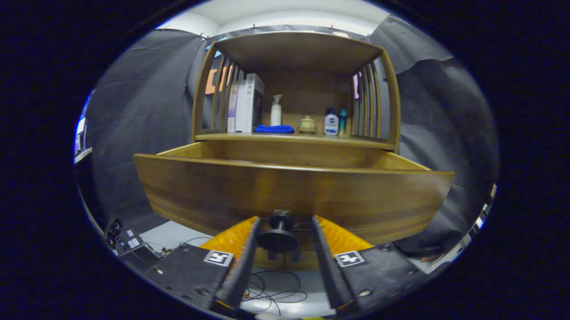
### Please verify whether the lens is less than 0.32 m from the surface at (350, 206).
yes

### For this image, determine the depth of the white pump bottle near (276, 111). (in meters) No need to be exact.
Roughly 0.60 m from the viewpoint.

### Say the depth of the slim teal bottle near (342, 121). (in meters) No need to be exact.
Maybe 0.62 m.

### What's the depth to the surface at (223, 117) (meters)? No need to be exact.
About 0.49 m from the camera.

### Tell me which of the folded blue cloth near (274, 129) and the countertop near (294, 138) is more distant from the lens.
I think the folded blue cloth.

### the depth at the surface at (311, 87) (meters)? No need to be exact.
It's about 0.60 m away.

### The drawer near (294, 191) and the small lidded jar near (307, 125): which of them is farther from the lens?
It would be the small lidded jar.

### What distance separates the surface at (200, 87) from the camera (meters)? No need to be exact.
0.29 m or so.

